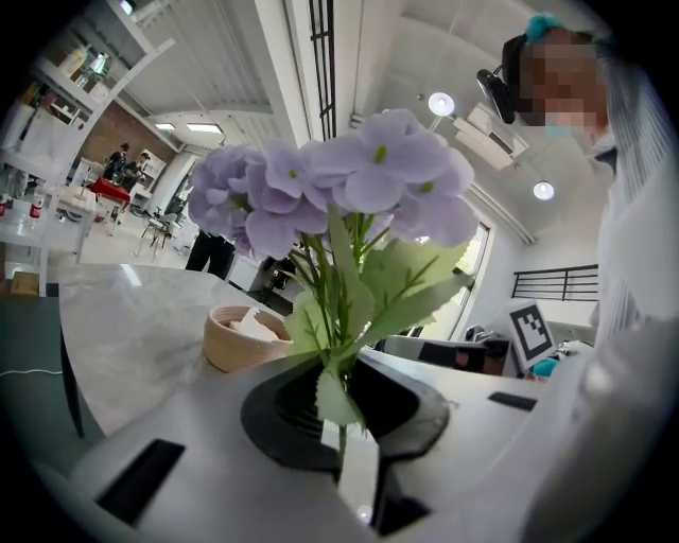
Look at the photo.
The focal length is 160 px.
Question: Which one is farther, camera-wise: the surface at <192, 238> or the surface at <277, 278>? Tell me briefly.
Answer: The more distant is the surface at <192, 238>.

Question: What is the distance between the camera and the tan bowl? Report lengths in metres. Tell me briefly.
Answer: Looks like 0.27m.

Question: Is the surface at <367, 310> less than 0.2m out from the lens? Yes or no?
Answer: yes

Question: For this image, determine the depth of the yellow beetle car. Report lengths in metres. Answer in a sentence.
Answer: I don't see any yellow beetle car in this image.

